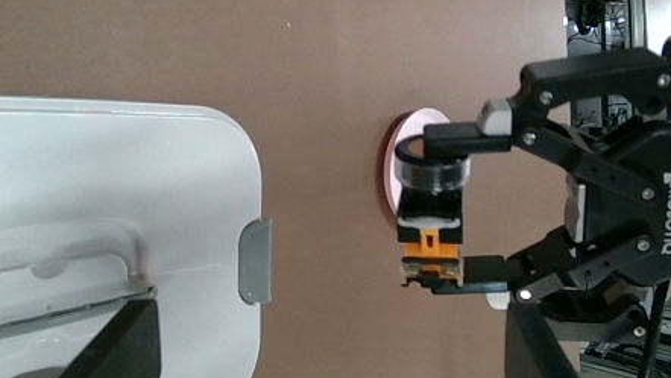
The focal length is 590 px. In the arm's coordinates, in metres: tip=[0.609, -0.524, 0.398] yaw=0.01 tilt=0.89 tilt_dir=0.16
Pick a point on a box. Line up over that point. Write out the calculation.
Box: at (61, 255)
Spot straight below the gripper: (5, 238)
Offset right in the picture ≈ 0.029 m
Offset up in the picture ≈ -0.014 m
Picture right, in the arm's axes = (cos(yaw), sin(yaw)) = (cos(0.01), sin(0.01)) = (1.000, 0.010)
Picture up, in the arm's axes = (-sin(yaw), cos(yaw)) = (-0.010, 1.000)
Move = offset right × picture right + offset up × picture up = 0.029 × (1.000, 0.010) + (-0.014) × (-0.010, 1.000) = (0.029, -0.014) m
Target = tip + move = (0.609, -0.524) + (0.029, -0.014) = (0.638, -0.538) m
Length of the move = √(0.029² + (-0.014)²) = 0.032 m
Lined up before the move (within 0.02 m)? 0.032 ≥ 0.02, so no
